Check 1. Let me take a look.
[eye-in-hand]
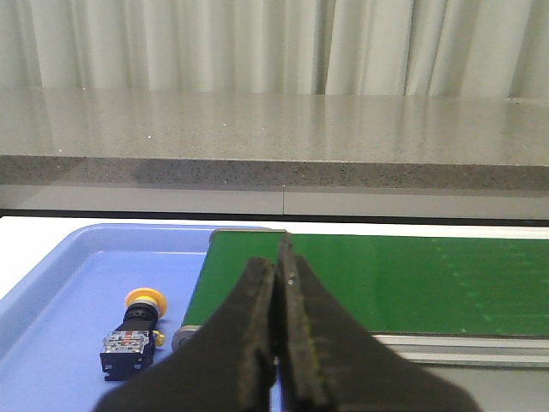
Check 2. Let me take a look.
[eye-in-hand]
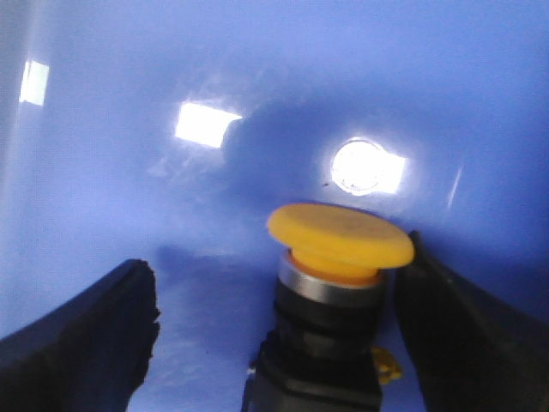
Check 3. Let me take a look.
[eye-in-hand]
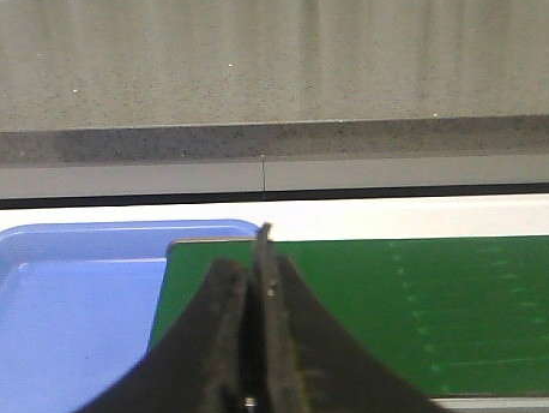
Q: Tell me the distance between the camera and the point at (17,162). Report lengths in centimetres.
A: 61.5
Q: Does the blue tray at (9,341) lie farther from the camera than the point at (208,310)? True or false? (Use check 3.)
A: True.
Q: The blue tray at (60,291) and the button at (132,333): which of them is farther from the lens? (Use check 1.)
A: blue tray
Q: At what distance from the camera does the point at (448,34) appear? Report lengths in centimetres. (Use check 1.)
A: 110.6
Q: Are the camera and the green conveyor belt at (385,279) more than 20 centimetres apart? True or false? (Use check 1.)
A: True.
